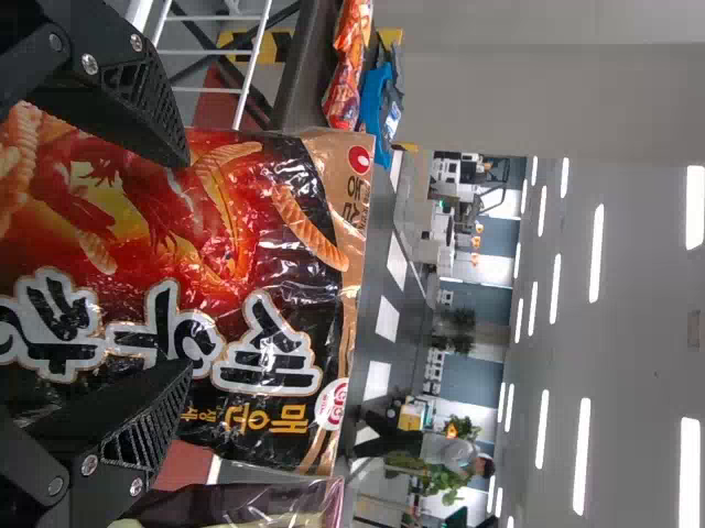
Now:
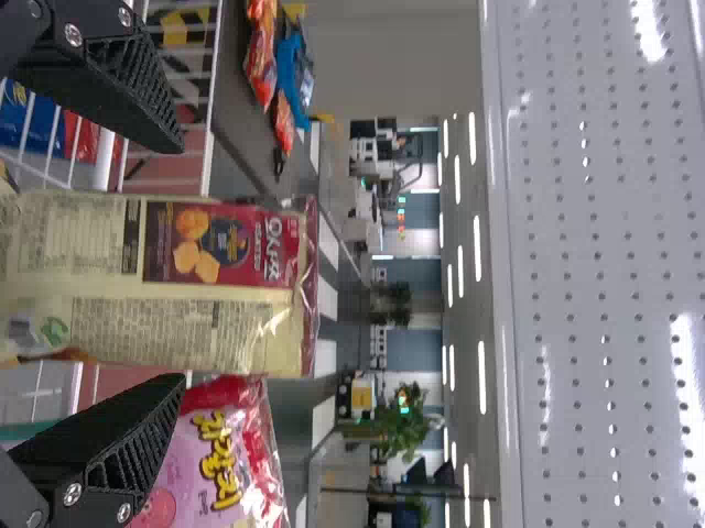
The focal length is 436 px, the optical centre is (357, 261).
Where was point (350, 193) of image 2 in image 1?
[426, 216]
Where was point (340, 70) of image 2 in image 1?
[432, 100]
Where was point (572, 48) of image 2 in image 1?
out of view
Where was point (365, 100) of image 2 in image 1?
[454, 132]
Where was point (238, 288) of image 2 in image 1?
out of view
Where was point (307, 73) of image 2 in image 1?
[395, 106]
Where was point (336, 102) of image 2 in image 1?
[422, 132]
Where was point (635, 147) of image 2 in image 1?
out of view
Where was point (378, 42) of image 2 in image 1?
[478, 74]
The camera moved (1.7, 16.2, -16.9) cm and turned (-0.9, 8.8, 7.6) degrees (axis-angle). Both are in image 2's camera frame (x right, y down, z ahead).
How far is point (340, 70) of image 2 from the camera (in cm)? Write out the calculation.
Match in image 1: (432, 100)
Lens distortion: small
Corrected for the turn = (432, 100) rotated by (0.9, -8.8, -7.6) degrees = (343, 90)
Parallax in y = 90 - 70 = 20 px
Pixels from centre = 90 - 261 = -171 px
Depth = (focal length × move down - pixels from centre × move ahead) / parallax = (436 × 16.2 - (-171) × (-16.9)) / 20 = (7063.2 - 2889.9) / 20 = 4173.3 / 20 = 208.7 cm
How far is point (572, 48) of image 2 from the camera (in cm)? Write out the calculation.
Match in image 1: out of view, so can't triangulate
Depth by eye ≈ 37.1 cm
